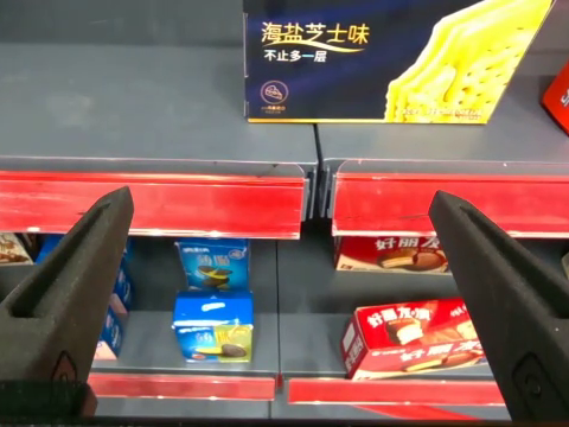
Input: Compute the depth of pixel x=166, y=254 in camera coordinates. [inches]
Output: Roughly 24.4 inches from the viewpoint.
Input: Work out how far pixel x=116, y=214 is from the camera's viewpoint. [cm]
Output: I'd estimate 10.3 centimeters.
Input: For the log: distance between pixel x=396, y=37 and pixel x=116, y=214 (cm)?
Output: 17.8 centimeters
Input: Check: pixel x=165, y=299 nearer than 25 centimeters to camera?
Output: No
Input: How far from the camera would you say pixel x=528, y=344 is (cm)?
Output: 8.4 centimeters or so.
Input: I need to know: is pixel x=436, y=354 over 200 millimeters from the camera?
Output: Yes
